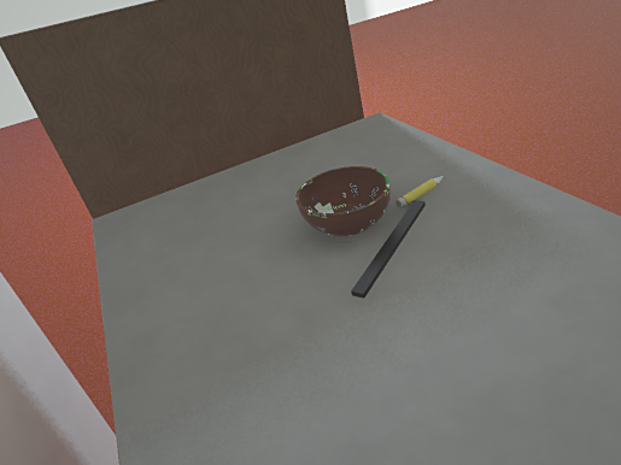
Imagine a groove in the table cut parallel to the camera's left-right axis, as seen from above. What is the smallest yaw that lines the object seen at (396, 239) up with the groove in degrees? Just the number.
58
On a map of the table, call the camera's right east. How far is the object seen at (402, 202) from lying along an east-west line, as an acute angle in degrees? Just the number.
36
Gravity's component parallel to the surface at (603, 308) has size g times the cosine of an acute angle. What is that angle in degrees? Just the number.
90
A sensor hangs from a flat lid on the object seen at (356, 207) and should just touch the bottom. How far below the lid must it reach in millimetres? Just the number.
48
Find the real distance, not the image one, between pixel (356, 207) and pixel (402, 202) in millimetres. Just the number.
67
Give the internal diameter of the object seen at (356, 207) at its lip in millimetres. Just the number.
121
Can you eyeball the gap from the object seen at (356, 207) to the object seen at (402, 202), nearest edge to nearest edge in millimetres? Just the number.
17
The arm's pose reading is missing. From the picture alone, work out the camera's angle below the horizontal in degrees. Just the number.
33
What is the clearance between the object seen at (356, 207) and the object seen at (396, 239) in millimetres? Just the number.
23
